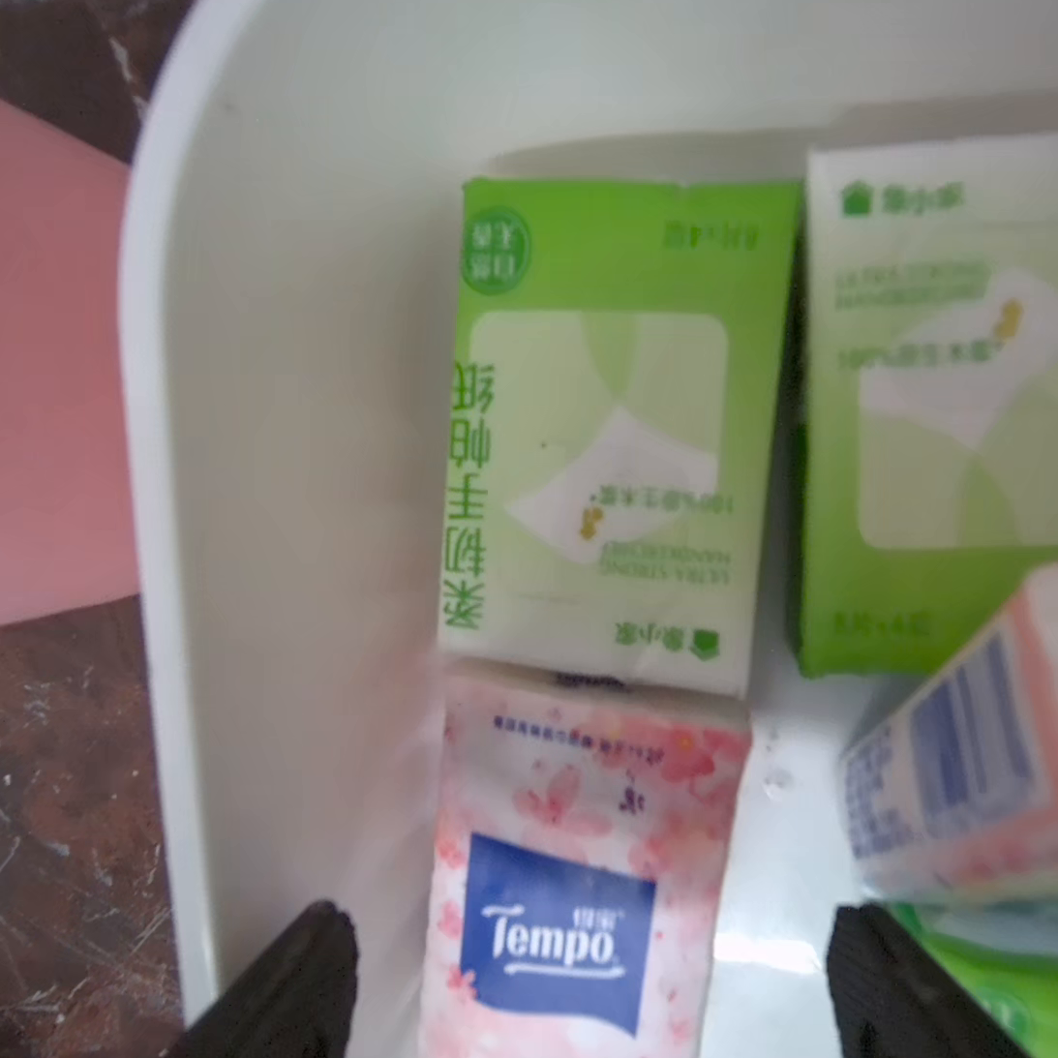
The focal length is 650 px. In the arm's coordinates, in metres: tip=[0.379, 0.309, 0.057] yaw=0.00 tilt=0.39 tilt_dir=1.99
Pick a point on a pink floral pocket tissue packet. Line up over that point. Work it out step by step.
Pink floral pocket tissue packet: at (589, 784)
Where the gripper would land: (608, 870)
Error right in the image ≈ -0.003 m
Error up in the image ≈ 0.014 m
Image right, in the arm's axes = (cos(yaw), sin(yaw)) = (cos(0.00), sin(0.00)) = (1.000, 0.000)
Image up, in the arm's axes = (-sin(yaw), cos(yaw)) = (0.000, 1.000)
Move = error right × image right + error up × image up = -0.003 × (1.000, 0.000) + 0.014 × (0.000, 1.000) = (-0.003, 0.014) m
Target = tip + move = (0.379, 0.309) + (-0.003, 0.014) = (0.376, 0.323) m
Length of the move = √((-0.003)² + 0.014²) = 0.014 m
Lined up before the move (within 0.02 m)? 0.014 < 0.02, so yes
